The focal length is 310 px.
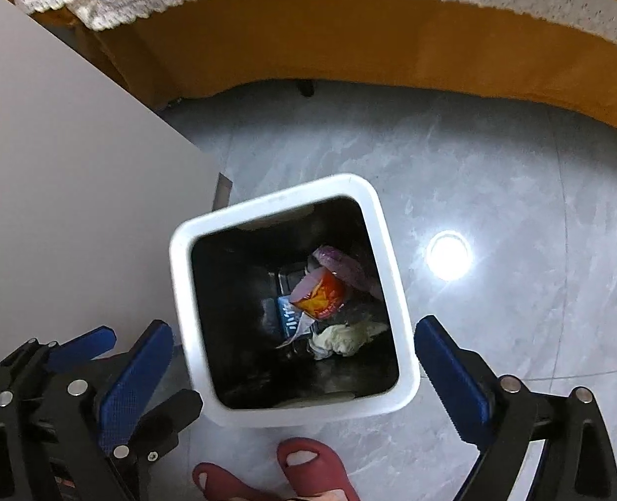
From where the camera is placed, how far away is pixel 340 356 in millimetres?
451

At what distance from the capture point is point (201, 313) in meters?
0.29

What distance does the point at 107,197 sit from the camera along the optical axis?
28.9cm

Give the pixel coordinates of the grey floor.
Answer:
(516, 191)

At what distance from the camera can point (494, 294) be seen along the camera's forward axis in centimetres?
48.0

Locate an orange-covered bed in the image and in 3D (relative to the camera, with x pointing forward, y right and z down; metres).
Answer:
(393,33), at (0.324, 0.120, -0.291)

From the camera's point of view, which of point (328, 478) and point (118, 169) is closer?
point (118, 169)

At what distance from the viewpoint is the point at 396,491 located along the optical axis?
0.46m

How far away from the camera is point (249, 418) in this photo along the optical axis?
0.811 ft

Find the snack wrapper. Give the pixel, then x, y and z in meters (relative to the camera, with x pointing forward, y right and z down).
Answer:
[324, 293], at (0.461, 0.024, 0.066)

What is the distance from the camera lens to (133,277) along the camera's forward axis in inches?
13.78

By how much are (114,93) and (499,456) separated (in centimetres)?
41.1

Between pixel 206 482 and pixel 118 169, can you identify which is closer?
pixel 118 169

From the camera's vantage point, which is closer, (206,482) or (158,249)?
(158,249)

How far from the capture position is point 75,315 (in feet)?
0.83

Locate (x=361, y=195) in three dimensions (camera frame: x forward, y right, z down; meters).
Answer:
(0.255, 0.046, -0.046)

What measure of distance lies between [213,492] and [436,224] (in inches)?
28.24

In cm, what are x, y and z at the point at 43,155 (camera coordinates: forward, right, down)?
(19.3, -24.8, -8.8)

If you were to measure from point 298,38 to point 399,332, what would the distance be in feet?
1.32

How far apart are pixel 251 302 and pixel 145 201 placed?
20.8 centimetres

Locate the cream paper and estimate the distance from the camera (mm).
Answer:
(341, 337), 440 mm
